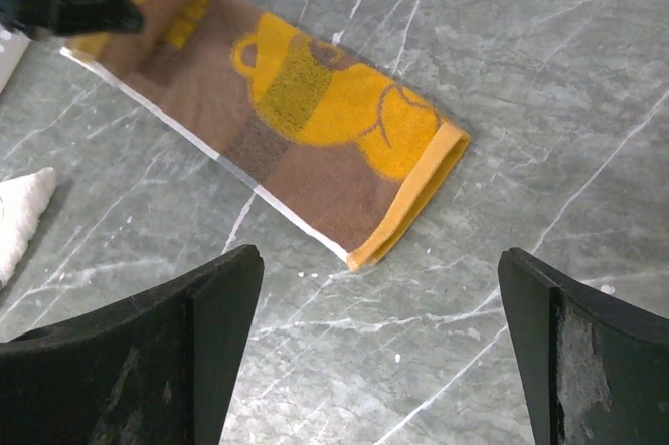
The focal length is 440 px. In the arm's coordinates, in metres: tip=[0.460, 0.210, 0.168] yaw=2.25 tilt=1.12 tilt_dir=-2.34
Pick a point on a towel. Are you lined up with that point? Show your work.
Towel: pixel (342, 148)
Where the gripper would land if it went straight down: (447, 280)
Offset right in the picture: about -0.075 m
Offset up in the picture: about 0.099 m
Picture right, in the arm's axes = (cos(yaw), sin(yaw)) = (cos(2.25), sin(2.25)) = (-0.628, 0.778)
Picture up, in the arm's axes = (-sin(yaw), cos(yaw)) = (-0.778, -0.628)
Move = offset right * picture right + offset up * picture up = -0.075 * (-0.628, 0.778) + 0.099 * (-0.778, -0.628) = (-0.030, -0.121) m
New position = tip + move = (0.460, 0.210) + (-0.030, -0.121) = (0.430, 0.089) m
Distance to move = sqrt((-0.030)^2 + (-0.121)^2) = 0.125 m
Lined up (within 0.02 m)? 0.125 >= 0.02, so no
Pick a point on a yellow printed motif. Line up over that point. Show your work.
Yellow printed motif: pixel (327, 107)
Where the gripper would land if it went straight down: (447, 280)
Offset right in the picture: about -0.087 m
Offset up in the picture: about 0.132 m
Picture right, in the arm's axes = (cos(yaw), sin(yaw)) = (cos(2.25), sin(2.25)) = (-0.628, 0.778)
Picture up, in the arm's axes = (-sin(yaw), cos(yaw)) = (-0.778, -0.628)
Move = offset right * picture right + offset up * picture up = -0.087 * (-0.628, 0.778) + 0.132 * (-0.778, -0.628) = (-0.048, -0.151) m
New position = tip + move = (0.460, 0.210) + (-0.048, -0.151) = (0.412, 0.059) m
Distance to move = sqrt((-0.048)^2 + (-0.151)^2) = 0.158 m
Already lined up (within 0.02 m)? 0.158 >= 0.02, so no
